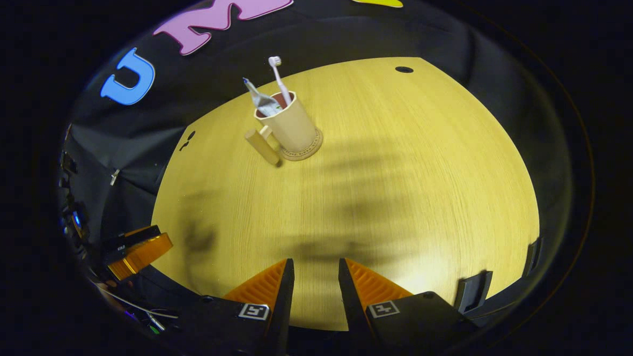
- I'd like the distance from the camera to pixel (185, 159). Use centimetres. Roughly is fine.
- 49 cm or so.
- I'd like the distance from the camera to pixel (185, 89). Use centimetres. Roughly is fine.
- 41 cm or so.
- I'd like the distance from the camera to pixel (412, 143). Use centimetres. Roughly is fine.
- 25 cm or so.
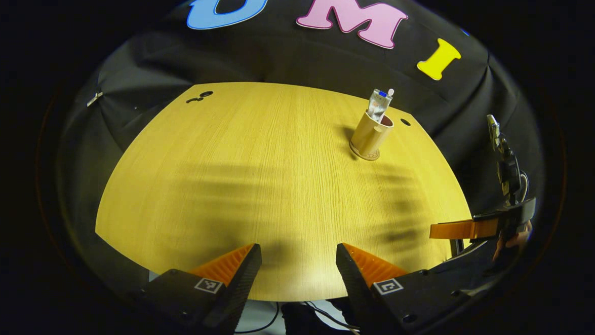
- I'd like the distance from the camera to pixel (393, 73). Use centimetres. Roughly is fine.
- 47 cm or so.
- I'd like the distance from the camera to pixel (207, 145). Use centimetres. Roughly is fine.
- 34 cm or so.
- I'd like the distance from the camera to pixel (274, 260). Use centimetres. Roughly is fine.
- 21 cm or so.
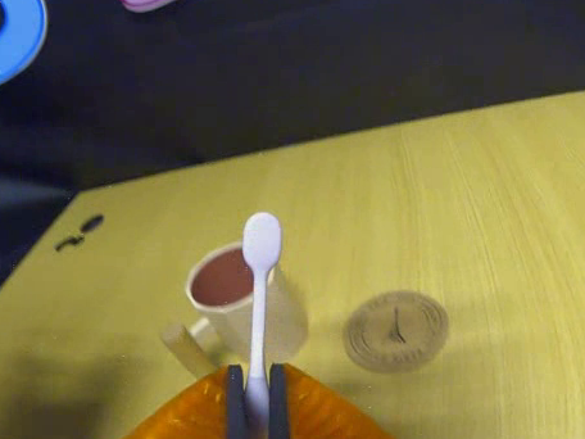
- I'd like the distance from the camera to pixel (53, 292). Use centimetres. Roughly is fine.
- 54 cm or so.
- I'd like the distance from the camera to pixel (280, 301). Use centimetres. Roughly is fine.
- 31 cm or so.
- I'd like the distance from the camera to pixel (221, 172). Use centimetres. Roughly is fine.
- 67 cm or so.
